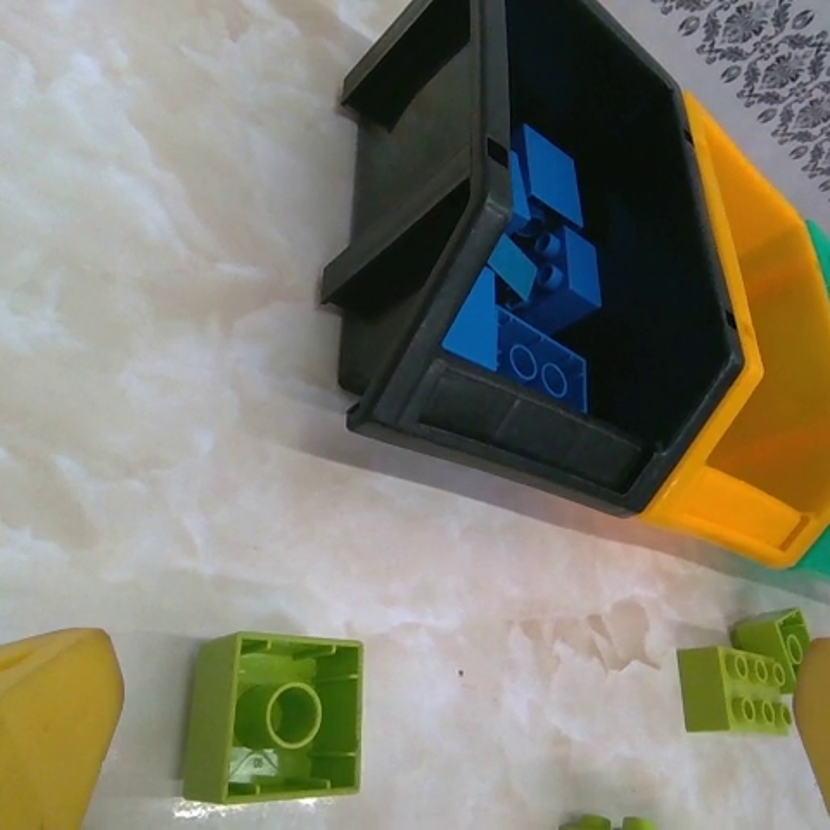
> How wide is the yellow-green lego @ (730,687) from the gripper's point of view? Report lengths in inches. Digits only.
1.2
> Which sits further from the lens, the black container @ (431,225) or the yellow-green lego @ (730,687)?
yellow-green lego
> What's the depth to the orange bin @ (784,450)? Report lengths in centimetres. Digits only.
32.3
